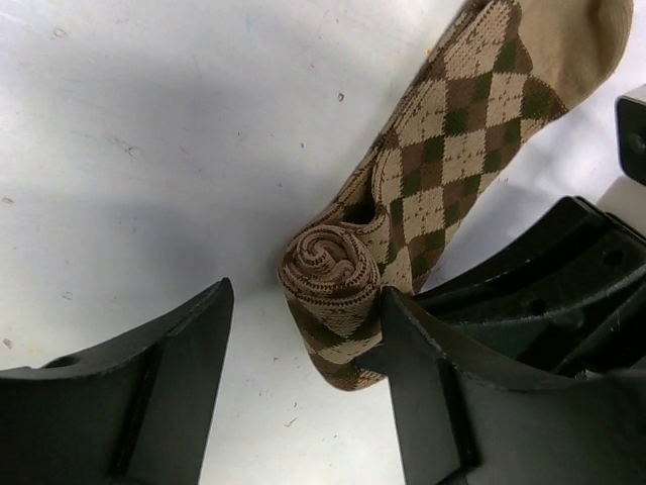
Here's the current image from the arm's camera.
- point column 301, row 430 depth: 23.9cm
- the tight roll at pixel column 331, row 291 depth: 14.8cm
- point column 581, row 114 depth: 22.8cm
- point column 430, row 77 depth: 15.4cm
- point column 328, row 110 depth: 14.8cm
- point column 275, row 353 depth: 19.6cm
